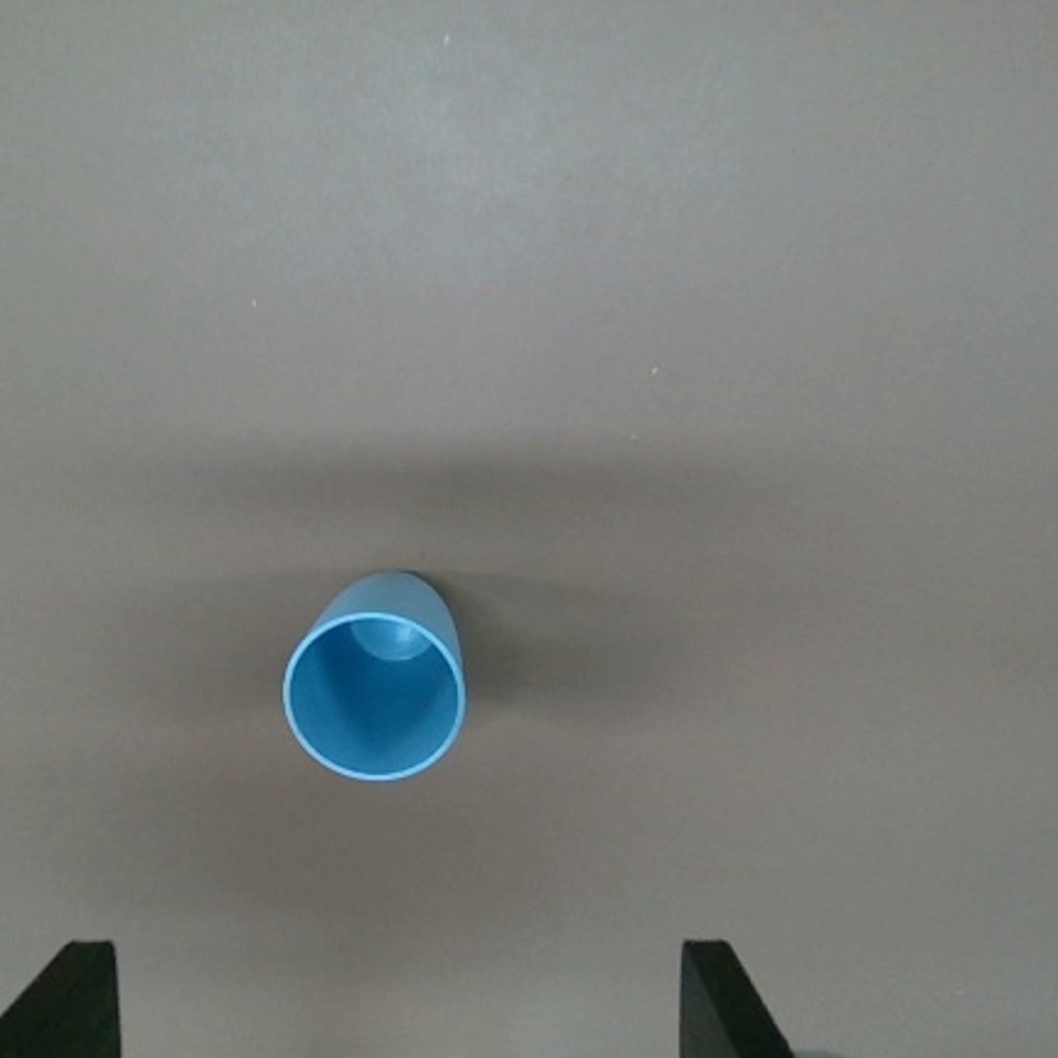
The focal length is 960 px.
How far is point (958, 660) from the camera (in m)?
0.509
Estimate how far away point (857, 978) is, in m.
0.583
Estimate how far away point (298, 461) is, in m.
0.475
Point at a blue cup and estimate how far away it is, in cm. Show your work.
Position in the image: (372, 695)
Edge pixels: (375, 574), (375, 781)
Apparent span = 781 - 574 = 207 px
True span ≈ 10.0 cm
Depth = focal length * true span / apparent span = 960 * 10.0 / 207 = 46.4 cm
